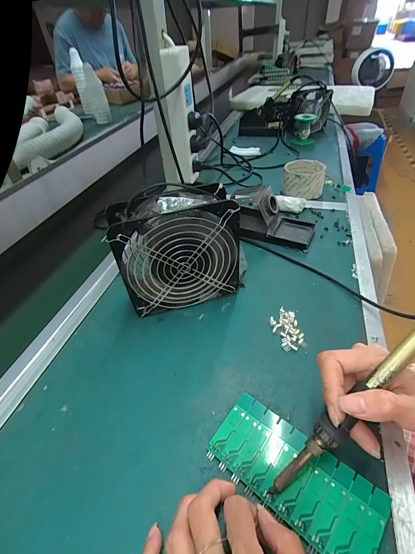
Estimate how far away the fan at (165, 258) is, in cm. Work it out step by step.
Endpoints: (106, 238), (239, 238)
Actual span ≈ 17.5 cm
Apparent span = 239 − 106 = 133 px
Focal length ≈ 280 px
Distance = focal length × actual span / apparent span = 280 × 17.5 / 133 = 36.8 cm
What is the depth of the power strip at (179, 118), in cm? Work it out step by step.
Endpoints: (169, 37), (177, 182)
Actual span ≈ 27.5 cm
Apparent span = √((177 − 169)² + (182 − 37)²) = 145 px
Distance = focal length × actual span / apparent span = 280 × 27.5 / 145 = 53.1 cm
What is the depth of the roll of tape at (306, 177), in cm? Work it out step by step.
Endpoints: (282, 179), (325, 179)
Actual span ≈ 9.2 cm
Apparent span = 325 − 282 = 43 px
Distance = focal length × actual span / apparent span = 280 × 9.2 / 43 = 59.9 cm
